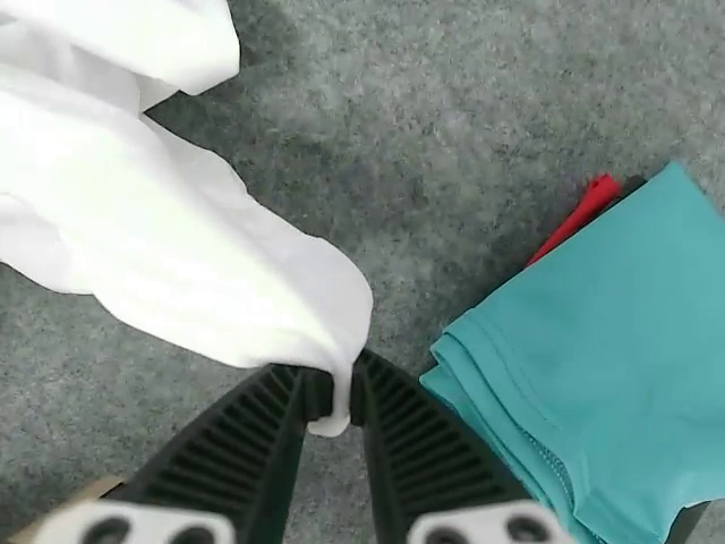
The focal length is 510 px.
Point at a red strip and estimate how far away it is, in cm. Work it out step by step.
Position in the image: (572, 221)
Endpoints: (527, 265), (613, 178)
Size in the image = √((613 - 527)² + (265 - 178)²) = 122 px
True size ≈ 6.6 cm
Distance = focal length × true size / size in the image = 510 × 6.6 / 122 = 27.6 cm
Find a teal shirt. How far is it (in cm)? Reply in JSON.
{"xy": [600, 339], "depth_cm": 24.4}
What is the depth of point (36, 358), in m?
0.25
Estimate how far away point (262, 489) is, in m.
0.08
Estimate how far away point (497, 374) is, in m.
0.23
